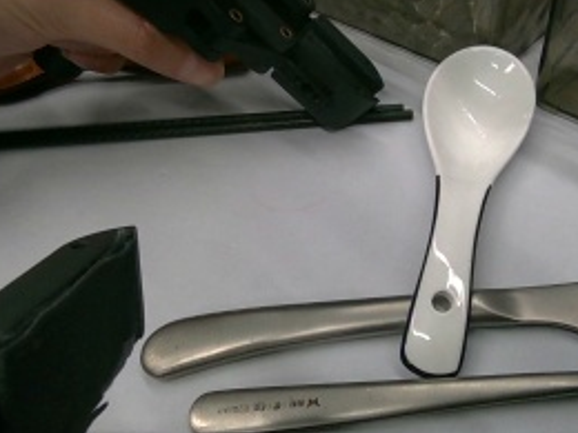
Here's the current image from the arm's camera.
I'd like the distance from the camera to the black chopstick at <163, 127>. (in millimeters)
233
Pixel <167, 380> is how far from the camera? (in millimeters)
151
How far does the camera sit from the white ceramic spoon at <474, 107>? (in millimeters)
184
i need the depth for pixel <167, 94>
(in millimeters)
253
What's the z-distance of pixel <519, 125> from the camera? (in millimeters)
175
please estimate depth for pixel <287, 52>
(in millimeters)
182
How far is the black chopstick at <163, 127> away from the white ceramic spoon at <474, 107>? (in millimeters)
141
